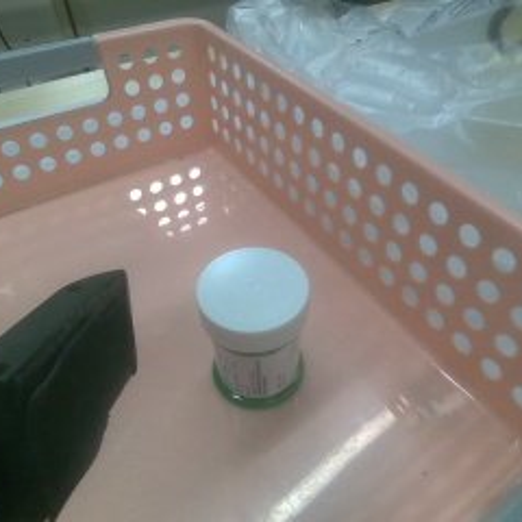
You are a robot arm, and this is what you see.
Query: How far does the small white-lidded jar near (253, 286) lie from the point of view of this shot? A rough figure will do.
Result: 17 centimetres.
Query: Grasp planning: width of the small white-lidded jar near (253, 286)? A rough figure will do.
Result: 3 centimetres.
